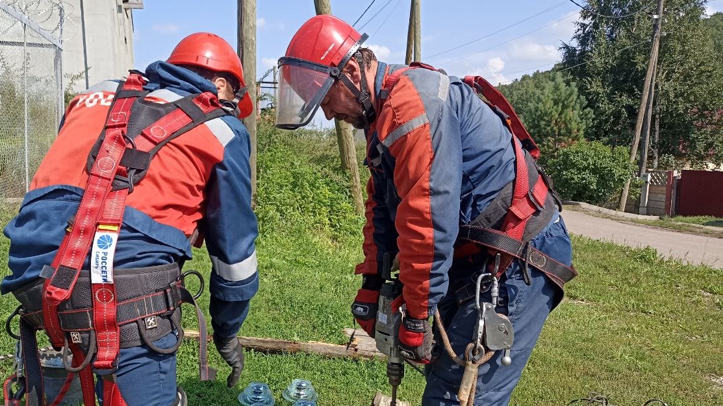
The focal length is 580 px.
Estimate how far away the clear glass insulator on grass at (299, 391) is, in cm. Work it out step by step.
Opposite edges: (282, 393), (317, 393)
Real span ≈ 24.2 cm
Span in the image = 317 - 282 = 35 px
Distance from the camera = focal length · real span / span in the image = 580 · 24.2 / 35 = 401.0 cm
